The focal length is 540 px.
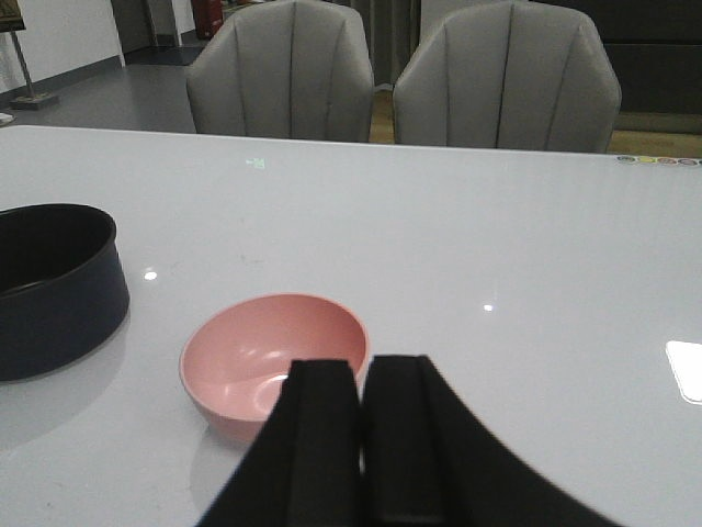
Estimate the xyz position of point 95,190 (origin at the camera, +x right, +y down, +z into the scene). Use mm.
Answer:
(-361, -86, 780)

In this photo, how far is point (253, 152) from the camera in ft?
2.941

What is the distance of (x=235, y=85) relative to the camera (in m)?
1.363

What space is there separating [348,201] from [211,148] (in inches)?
12.65

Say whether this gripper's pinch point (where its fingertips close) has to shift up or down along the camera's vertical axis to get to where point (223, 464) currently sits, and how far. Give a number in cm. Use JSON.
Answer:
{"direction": "down", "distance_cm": 11.4}

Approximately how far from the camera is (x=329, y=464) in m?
0.079

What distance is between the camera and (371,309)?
51.7cm

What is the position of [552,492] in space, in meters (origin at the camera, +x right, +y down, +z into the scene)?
(0.027, 0.031, 0.071)

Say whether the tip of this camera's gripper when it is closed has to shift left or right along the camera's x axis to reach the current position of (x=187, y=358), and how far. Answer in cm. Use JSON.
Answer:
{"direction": "left", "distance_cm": 11.6}

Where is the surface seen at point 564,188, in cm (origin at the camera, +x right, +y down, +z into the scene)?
(29.3, -8.4, 73.5)

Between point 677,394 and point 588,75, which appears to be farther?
point 588,75

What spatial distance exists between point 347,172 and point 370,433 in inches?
29.05

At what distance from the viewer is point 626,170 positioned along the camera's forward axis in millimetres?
776

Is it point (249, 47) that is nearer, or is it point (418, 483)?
point (418, 483)

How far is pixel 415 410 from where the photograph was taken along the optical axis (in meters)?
0.092

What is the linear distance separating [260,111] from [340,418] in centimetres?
138.8

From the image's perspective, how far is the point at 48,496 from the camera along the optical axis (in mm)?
355

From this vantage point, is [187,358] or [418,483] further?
[187,358]

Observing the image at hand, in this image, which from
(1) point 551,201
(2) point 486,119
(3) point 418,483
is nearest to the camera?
(3) point 418,483

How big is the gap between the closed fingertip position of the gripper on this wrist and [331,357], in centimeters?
31.2

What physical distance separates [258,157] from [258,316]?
19.31 inches

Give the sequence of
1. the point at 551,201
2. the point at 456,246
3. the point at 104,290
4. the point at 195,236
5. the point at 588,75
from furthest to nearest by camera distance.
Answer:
the point at 588,75
the point at 551,201
the point at 195,236
the point at 456,246
the point at 104,290

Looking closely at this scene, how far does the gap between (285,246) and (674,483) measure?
0.424 m

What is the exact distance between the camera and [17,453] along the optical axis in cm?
38.6

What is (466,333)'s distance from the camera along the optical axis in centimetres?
48.3

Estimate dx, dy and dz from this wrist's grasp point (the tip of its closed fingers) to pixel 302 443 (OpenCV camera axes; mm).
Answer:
(-10, -2, -33)

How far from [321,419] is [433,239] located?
1.805 feet
